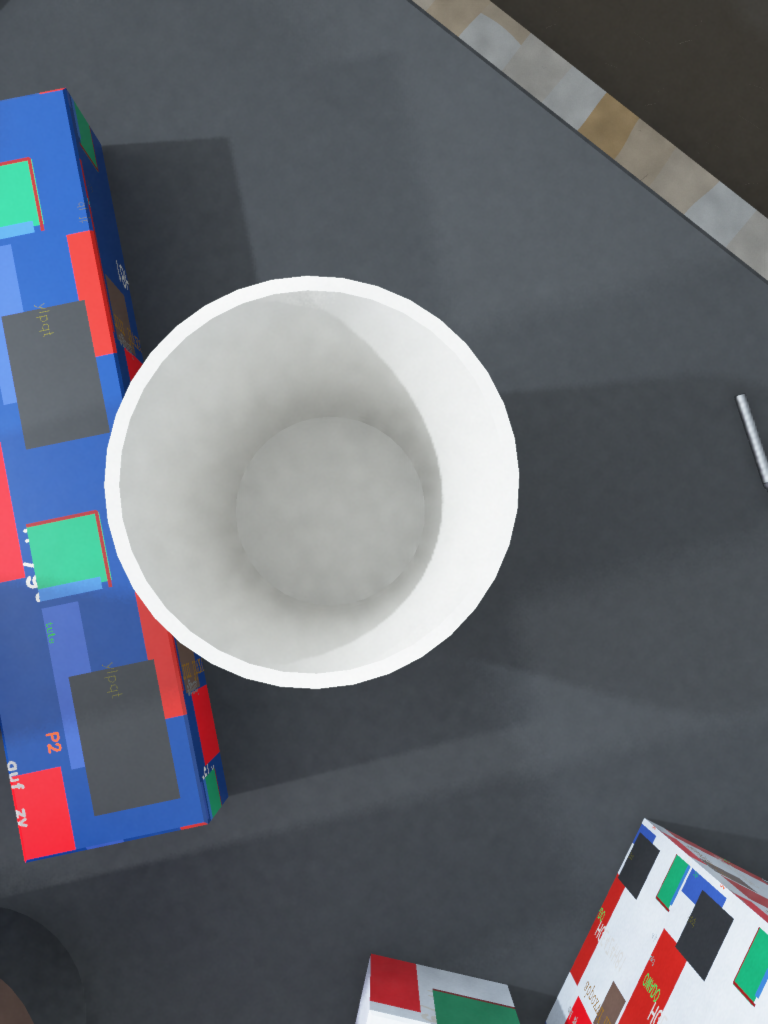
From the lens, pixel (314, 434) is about 321 mm away.
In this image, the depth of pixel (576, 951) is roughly 315 mm.
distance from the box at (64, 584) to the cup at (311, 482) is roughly 76 mm
